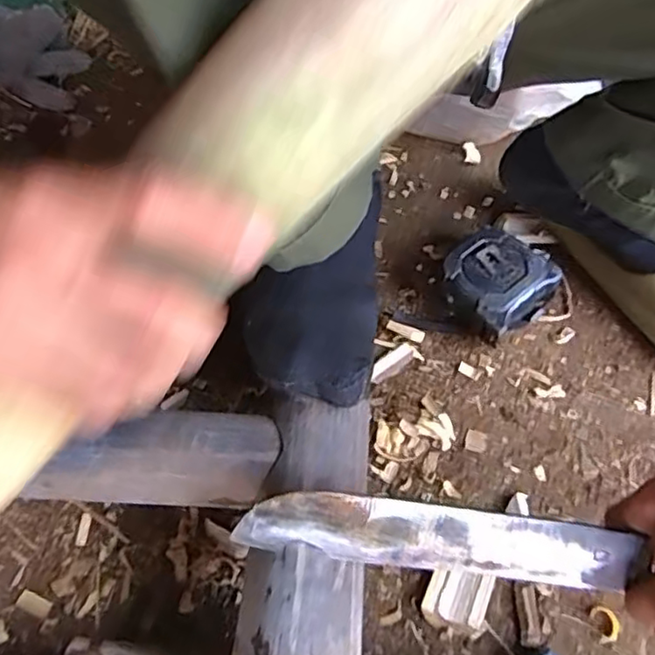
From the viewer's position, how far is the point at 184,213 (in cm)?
20.5

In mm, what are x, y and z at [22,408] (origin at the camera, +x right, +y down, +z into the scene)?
(-124, 32, 254)

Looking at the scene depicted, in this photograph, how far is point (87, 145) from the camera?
2.062 feet

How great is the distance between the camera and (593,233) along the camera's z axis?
0.503 metres

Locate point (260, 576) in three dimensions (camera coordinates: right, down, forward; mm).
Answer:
(-37, 134, 347)

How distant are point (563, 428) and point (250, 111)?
1.230 feet

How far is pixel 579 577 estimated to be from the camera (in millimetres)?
332

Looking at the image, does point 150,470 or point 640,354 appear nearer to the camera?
point 150,470

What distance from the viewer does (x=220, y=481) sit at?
387mm

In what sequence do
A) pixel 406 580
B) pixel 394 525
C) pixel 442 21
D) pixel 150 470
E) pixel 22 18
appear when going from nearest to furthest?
pixel 442 21 < pixel 394 525 < pixel 150 470 < pixel 406 580 < pixel 22 18

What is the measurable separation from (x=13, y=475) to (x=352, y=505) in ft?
0.549

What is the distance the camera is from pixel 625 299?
513 millimetres

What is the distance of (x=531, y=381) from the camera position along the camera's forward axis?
501 mm

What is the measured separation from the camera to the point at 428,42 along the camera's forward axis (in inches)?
8.00

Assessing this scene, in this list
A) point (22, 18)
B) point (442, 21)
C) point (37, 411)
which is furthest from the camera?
point (22, 18)

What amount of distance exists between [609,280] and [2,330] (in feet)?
1.525

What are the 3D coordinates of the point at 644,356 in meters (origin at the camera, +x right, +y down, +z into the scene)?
(0.255, 0.022, 0.509)

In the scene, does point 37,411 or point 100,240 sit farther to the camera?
point 37,411

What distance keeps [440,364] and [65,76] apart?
0.516 meters

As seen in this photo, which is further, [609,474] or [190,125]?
[609,474]

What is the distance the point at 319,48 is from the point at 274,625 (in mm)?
276

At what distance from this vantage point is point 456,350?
51.7cm

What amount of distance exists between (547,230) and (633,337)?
0.114 metres
